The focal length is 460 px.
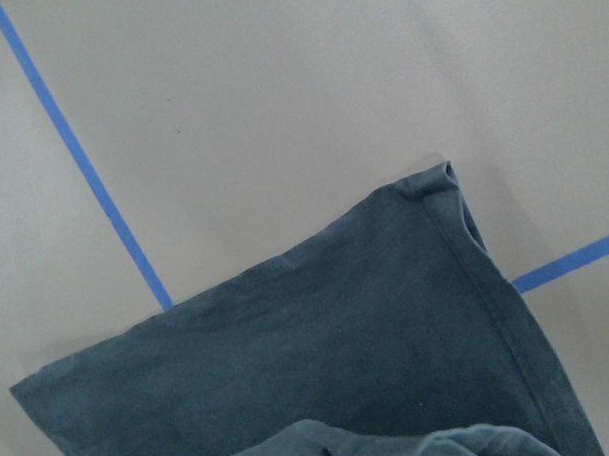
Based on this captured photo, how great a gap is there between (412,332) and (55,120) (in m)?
0.275

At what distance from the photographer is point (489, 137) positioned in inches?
10.22

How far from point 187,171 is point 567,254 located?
0.234 metres

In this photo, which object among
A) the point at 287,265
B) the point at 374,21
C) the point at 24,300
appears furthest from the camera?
the point at 24,300

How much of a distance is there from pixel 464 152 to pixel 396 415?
0.165m

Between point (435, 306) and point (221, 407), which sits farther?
point (221, 407)

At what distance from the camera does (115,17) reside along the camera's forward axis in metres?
0.298

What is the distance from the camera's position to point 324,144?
0.922 feet

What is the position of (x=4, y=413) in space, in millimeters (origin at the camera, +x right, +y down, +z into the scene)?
(-237, 147, 368)

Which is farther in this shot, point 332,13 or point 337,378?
point 337,378

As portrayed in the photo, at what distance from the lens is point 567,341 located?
26.5 centimetres

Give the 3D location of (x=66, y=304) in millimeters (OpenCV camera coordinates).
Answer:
(-173, 55, 339)

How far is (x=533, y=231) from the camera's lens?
261mm

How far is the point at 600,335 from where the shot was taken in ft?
0.854

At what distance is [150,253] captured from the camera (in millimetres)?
318

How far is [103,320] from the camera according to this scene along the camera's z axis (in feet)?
1.098

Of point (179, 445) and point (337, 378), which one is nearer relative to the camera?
point (337, 378)

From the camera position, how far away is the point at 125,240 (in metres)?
0.321

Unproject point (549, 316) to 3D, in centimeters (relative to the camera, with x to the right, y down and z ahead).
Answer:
(14.1, 5.1, 26.6)

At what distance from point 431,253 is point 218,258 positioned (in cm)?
13.7

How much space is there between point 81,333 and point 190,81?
19.8cm

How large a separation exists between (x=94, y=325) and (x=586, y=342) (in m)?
0.321

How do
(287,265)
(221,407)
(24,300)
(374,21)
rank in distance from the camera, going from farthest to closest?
(24,300)
(221,407)
(287,265)
(374,21)
